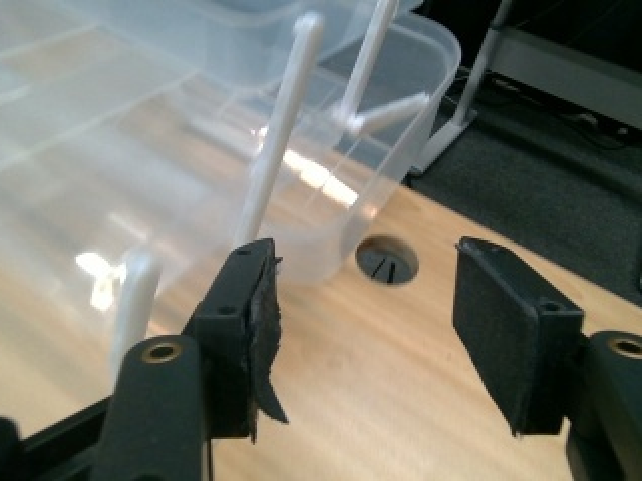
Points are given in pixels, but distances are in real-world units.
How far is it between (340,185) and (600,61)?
4.470 ft

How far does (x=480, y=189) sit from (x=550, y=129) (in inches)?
21.93

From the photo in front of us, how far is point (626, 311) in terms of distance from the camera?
1.071 feet

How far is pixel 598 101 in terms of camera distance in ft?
4.40

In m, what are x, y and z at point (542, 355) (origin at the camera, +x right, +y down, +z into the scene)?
(0.036, 0.019, 0.071)

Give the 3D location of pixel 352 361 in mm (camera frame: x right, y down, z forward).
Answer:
(20, 77, 276)

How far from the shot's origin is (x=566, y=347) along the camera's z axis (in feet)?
0.23

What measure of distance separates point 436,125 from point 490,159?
242 millimetres

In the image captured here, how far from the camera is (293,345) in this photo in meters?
0.28

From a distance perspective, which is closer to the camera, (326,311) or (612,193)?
(326,311)

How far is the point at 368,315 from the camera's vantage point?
0.30 m

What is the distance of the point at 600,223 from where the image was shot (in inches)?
53.71

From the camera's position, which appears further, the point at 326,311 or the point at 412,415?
the point at 326,311

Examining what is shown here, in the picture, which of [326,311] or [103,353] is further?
[326,311]

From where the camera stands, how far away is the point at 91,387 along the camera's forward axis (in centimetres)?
24.7

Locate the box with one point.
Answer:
(57,129)

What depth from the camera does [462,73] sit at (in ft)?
6.04

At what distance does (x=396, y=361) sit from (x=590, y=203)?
4.719 feet
